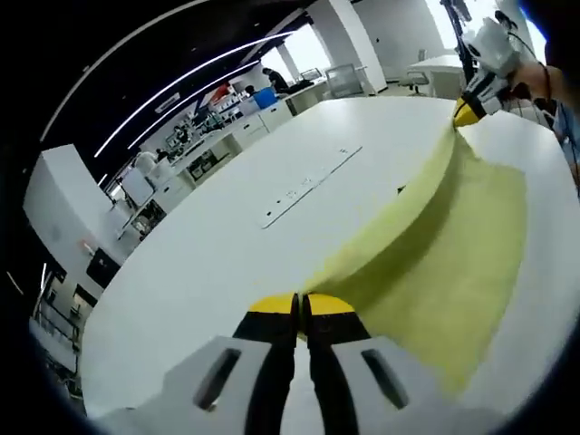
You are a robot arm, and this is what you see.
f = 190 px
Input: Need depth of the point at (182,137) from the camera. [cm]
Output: 443.2
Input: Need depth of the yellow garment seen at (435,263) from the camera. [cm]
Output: 15.7
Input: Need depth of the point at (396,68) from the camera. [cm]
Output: 312.9
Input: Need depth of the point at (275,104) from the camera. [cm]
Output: 207.6
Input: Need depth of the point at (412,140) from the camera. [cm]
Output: 35.2
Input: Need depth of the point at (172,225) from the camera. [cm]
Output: 62.9
